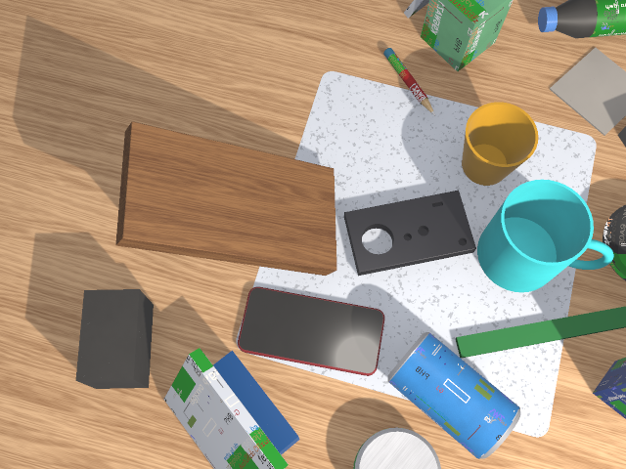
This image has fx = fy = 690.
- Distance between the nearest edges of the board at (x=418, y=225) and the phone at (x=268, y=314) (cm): 3.4
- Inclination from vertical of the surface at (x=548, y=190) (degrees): 0
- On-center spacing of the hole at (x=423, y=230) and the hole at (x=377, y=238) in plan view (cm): 5.2
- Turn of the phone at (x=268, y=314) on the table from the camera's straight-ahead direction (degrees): 80
